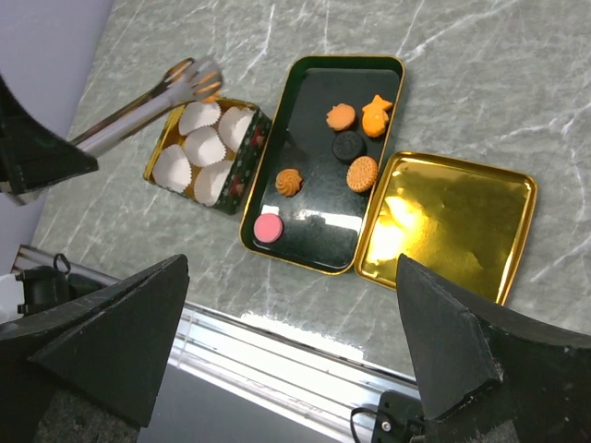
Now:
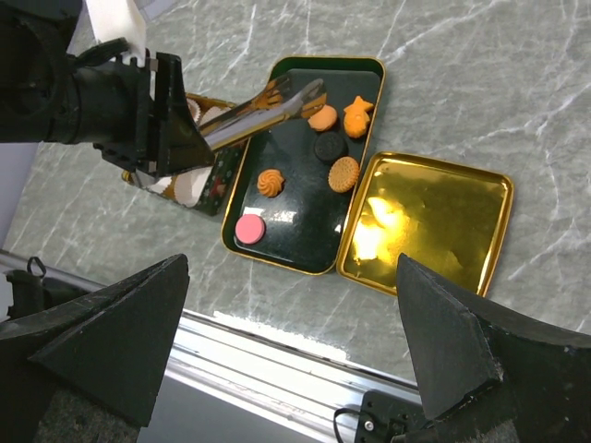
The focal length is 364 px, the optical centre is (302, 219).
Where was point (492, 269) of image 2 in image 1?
[514, 271]
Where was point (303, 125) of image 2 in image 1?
[321, 124]
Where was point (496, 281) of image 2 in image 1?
[518, 283]
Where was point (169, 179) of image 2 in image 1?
[189, 178]
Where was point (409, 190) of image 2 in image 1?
[428, 190]
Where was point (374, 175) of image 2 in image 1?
[392, 175]
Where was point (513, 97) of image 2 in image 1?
[538, 94]
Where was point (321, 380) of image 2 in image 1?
[338, 380]
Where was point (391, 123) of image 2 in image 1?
[410, 122]
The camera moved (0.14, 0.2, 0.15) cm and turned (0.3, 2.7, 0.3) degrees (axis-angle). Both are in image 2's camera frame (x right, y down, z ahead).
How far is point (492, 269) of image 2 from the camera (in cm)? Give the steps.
Match in image 1: (514, 271)
Lens distortion: small
With the camera's turn undone = (514, 271) rotated by (-0.3, -2.7, -0.3) degrees = (492, 271)
Parallax in y = 271 - 269 = 2 px, too small to triangulate
Depth: about 40.7 cm
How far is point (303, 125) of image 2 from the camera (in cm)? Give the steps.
Match in image 1: (321, 124)
Lens distortion: small
With the camera's turn undone = (321, 124) rotated by (-0.3, -2.7, -0.3) degrees = (303, 126)
Parallax in y = 126 - 125 = 1 px, too small to triangulate
Depth: about 54.7 cm
